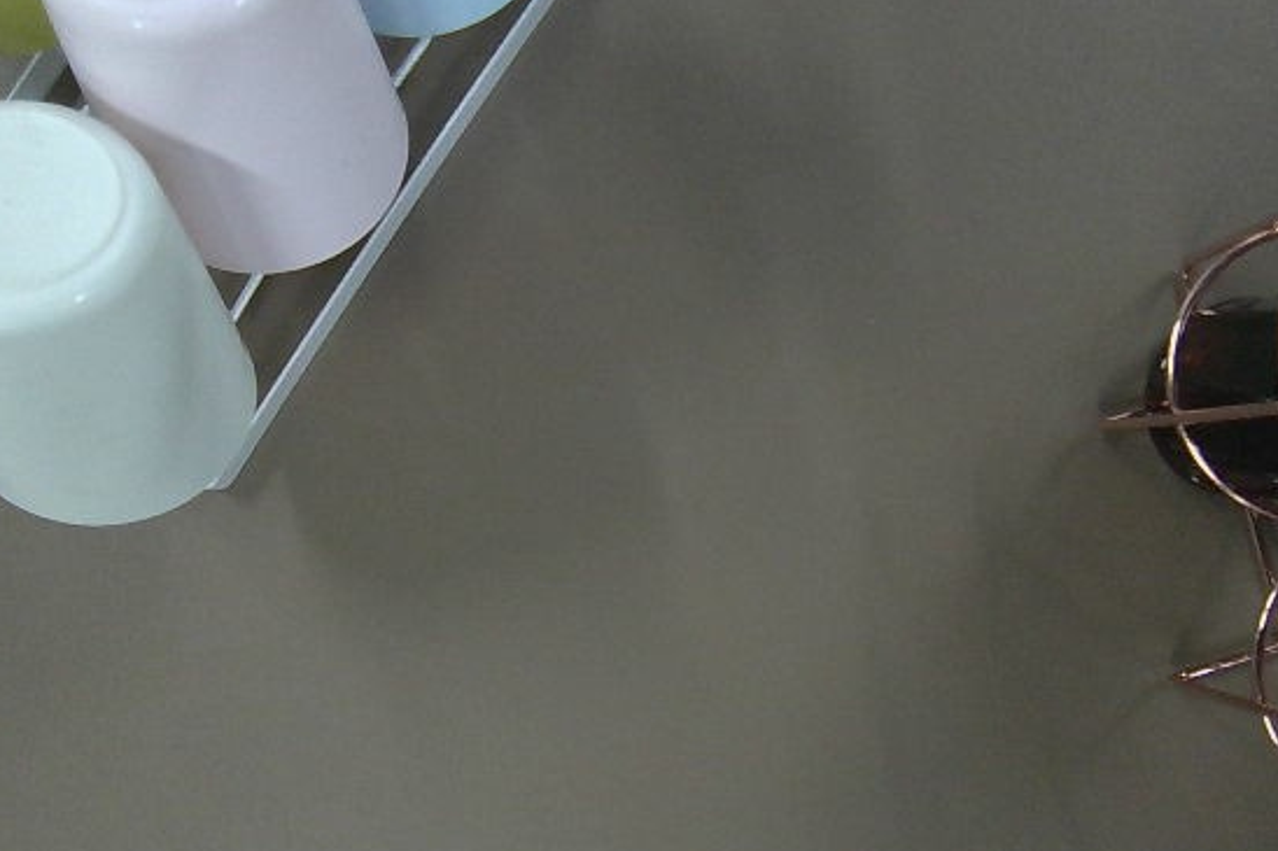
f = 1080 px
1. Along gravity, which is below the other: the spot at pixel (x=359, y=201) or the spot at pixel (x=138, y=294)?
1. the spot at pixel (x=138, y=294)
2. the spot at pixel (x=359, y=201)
2.
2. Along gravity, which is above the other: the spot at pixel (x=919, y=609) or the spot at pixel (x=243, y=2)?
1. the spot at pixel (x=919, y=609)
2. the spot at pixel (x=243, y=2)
2.
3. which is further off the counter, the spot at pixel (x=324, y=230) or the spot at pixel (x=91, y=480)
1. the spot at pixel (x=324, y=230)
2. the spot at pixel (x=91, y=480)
2.
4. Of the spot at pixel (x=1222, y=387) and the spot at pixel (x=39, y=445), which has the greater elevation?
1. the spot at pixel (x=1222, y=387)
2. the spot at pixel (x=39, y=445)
2.
